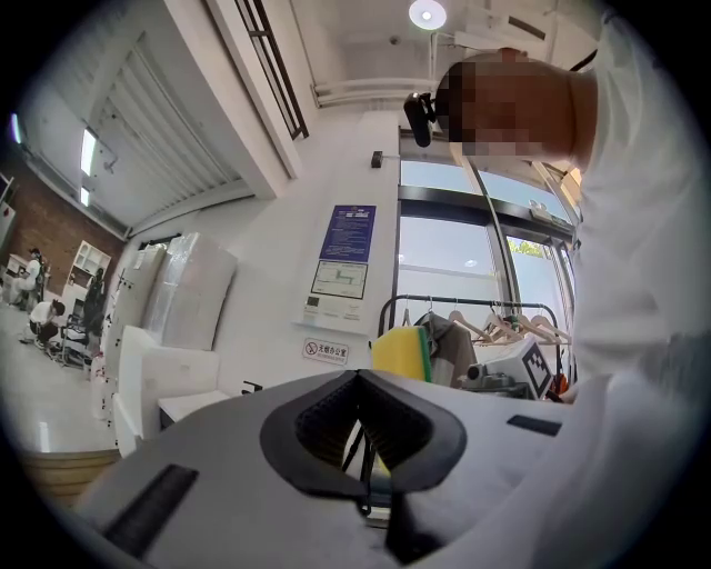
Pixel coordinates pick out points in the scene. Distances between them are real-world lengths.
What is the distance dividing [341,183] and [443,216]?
42.43 inches

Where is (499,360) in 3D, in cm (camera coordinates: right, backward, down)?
(18.6, -16.8, 9.7)

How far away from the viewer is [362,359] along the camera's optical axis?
810 mm

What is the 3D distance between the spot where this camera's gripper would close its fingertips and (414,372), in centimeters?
6.9

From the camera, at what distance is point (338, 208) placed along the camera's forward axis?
121.5 centimetres

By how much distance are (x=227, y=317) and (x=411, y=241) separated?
5.310 ft

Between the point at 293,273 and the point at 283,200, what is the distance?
0.841m

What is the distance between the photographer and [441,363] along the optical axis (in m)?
0.548

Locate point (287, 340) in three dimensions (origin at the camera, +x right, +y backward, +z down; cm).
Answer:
(-39.6, -91.0, 31.8)

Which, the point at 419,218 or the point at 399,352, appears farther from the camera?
the point at 419,218

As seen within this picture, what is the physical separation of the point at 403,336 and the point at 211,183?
282.5cm

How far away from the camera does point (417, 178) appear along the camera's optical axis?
1853 millimetres

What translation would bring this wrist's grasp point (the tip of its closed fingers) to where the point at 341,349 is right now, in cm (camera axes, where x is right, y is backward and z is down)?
(-8.1, -73.8, 28.1)

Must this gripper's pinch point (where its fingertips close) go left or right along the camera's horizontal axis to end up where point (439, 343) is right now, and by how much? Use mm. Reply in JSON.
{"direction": "right", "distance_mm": 323}

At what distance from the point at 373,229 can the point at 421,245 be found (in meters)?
0.587

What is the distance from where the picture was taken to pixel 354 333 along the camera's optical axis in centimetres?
86.7

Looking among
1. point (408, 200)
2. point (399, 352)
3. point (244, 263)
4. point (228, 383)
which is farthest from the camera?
point (408, 200)

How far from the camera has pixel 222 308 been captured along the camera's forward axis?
1.057m

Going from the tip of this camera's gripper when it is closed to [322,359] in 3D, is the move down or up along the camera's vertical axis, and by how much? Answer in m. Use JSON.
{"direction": "down", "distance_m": 0.339}

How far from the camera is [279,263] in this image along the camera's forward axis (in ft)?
3.687

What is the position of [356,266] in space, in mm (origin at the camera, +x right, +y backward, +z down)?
(3, -997, -118)

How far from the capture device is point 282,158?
1.334 m

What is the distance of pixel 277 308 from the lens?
3.271ft

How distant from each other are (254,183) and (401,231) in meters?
1.471

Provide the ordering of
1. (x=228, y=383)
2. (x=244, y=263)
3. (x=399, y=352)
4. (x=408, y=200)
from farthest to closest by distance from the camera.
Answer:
(x=408, y=200) → (x=244, y=263) → (x=228, y=383) → (x=399, y=352)

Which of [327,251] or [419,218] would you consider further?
[419,218]

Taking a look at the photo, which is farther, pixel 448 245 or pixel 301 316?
pixel 448 245
